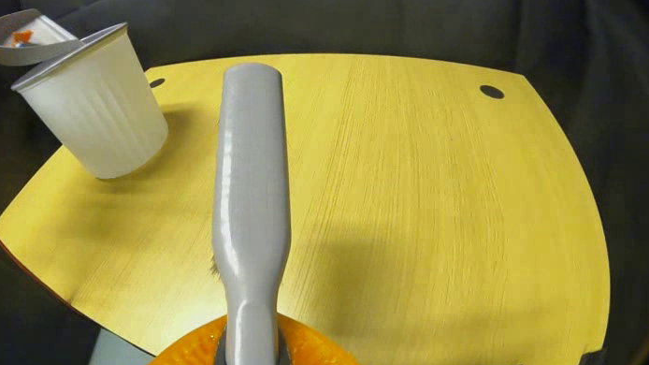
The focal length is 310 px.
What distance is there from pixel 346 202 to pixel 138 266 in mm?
249

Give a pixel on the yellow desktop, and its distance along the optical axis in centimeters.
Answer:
[419, 224], 30.6 centimeters

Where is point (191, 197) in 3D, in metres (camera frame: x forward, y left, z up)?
(0.360, 0.166, -0.020)

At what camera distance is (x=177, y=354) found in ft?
0.28

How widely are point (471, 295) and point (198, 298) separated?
26.4 centimetres

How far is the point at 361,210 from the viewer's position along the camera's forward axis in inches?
12.73

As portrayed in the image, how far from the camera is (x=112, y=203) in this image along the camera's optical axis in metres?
0.37

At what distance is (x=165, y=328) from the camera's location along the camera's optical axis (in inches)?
9.29

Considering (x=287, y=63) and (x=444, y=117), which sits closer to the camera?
(x=444, y=117)

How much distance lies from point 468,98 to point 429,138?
16.6cm

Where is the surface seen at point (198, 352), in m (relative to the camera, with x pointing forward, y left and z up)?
(0.088, 0.042, -0.069)

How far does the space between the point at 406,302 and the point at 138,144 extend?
42.1 cm

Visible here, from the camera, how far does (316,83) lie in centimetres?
53.6

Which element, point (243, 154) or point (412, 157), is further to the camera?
point (412, 157)

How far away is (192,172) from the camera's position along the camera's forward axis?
0.40 m

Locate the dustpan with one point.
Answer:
(21, 41)

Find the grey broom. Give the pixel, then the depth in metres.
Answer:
(251,177), 0.116 metres

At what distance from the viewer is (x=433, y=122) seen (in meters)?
0.43

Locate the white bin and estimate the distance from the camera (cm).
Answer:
(99,103), 30.4 cm

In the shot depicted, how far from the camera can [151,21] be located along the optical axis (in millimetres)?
624

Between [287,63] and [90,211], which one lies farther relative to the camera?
[287,63]
